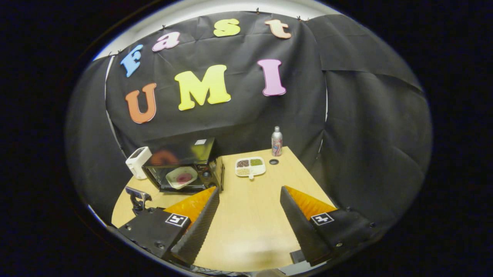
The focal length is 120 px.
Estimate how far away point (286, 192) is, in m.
0.122
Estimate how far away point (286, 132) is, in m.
0.902
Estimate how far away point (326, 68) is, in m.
0.615
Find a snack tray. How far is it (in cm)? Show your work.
Location: (250, 167)
Edge pixels: (235, 169), (265, 167)
Apparent size = sqrt((265 - 235)^2 + (169 - 167)^2) = 30 px
Physical size ≈ 16.3 cm
Depth = focal length * physical size / apparent size = 120 * 16.3 / 30 = 65.2 cm
